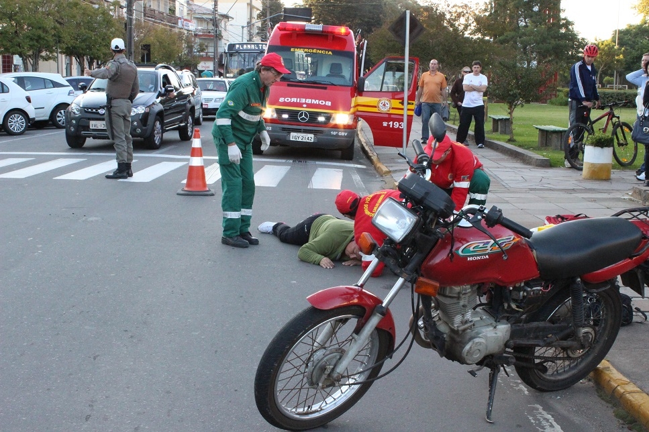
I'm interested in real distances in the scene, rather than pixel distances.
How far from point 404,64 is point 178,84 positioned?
594 centimetres

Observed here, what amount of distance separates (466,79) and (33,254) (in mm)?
11359

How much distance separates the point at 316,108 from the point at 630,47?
67626mm

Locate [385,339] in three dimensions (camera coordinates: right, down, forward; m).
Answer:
(0.32, 0.65, 3.76)

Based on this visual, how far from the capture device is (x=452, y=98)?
19078 millimetres

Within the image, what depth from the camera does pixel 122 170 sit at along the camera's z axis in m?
11.7

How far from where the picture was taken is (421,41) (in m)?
31.4

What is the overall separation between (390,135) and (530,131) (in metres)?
8.30

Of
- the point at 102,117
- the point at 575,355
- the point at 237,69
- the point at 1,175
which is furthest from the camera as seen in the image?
the point at 237,69

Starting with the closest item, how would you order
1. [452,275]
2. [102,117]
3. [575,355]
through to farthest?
1. [452,275]
2. [575,355]
3. [102,117]

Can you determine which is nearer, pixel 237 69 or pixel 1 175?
pixel 1 175

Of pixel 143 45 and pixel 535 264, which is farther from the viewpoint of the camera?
pixel 143 45

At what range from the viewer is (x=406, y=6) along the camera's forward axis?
40.5m

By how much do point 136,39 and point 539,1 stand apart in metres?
32.9

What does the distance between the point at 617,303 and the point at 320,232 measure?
3.36 meters

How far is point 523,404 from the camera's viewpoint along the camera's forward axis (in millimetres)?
4188

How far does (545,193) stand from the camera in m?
10.8

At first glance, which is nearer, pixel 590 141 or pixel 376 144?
pixel 590 141

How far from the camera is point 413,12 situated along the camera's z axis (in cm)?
3497

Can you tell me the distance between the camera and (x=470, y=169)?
593 cm

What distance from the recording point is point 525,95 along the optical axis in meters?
17.1

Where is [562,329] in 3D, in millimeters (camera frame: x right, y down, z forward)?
(1367, 653, 4094)

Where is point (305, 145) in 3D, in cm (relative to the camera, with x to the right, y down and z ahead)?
(-41, -150, 1512)
